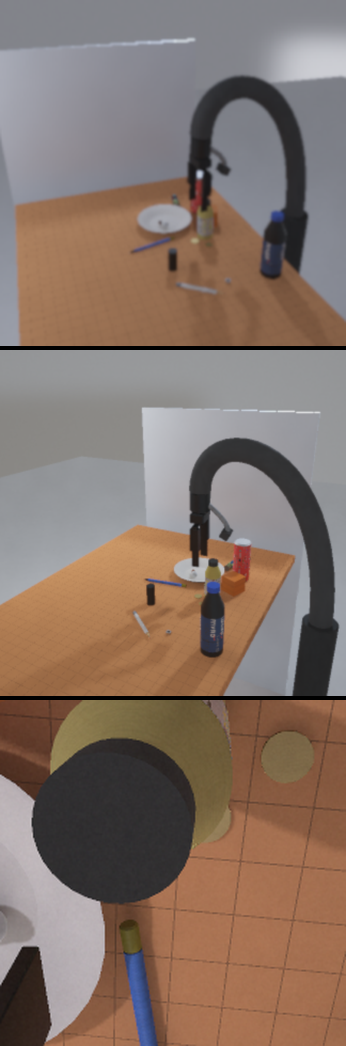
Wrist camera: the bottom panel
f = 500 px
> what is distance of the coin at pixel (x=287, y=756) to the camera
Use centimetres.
That's 20.2 centimetres.
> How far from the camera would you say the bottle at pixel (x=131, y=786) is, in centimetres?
The camera is 8.9 centimetres from the bottle at pixel (x=131, y=786).
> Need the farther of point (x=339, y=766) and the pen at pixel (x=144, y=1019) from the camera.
I think the pen at pixel (x=144, y=1019).
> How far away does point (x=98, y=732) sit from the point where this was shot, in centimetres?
Roughly 10.5 centimetres.
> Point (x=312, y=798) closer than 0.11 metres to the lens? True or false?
false
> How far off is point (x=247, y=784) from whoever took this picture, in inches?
Depth: 8.3 inches.
